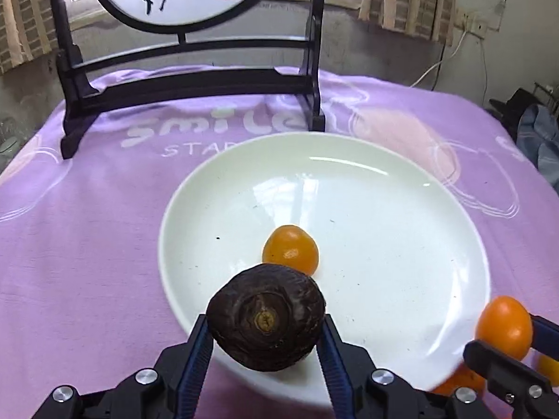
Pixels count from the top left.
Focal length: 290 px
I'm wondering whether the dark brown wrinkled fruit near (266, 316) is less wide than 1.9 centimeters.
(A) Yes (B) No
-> (B)
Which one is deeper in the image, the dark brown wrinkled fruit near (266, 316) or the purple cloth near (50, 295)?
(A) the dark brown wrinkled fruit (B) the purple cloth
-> (B)
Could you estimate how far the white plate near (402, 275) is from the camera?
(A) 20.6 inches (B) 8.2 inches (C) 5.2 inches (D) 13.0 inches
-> (B)
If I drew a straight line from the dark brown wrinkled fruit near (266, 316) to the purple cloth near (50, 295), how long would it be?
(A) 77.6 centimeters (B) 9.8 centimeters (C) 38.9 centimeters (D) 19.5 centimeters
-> (D)
